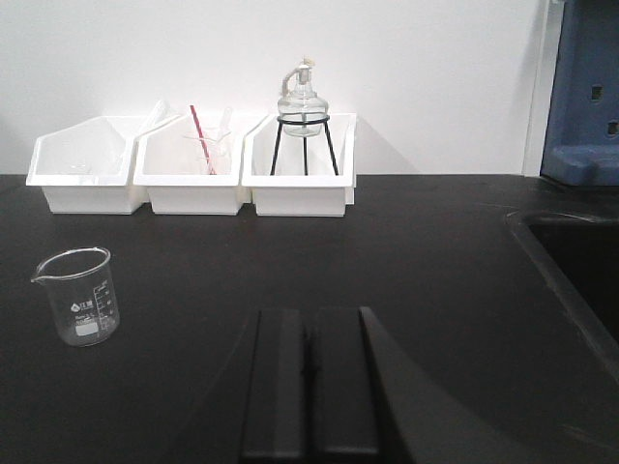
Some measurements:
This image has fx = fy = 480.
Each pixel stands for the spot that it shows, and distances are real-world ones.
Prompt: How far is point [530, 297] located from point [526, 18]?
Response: approx. 50.6 centimetres

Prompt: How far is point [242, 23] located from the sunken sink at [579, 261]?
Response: approx. 62.9 centimetres

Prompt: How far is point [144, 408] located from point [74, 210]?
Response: approx. 47.5 centimetres

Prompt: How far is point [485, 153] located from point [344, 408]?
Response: approx. 85.2 centimetres

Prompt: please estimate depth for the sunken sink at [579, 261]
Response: approx. 58.0 centimetres

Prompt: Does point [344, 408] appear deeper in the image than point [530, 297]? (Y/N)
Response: N

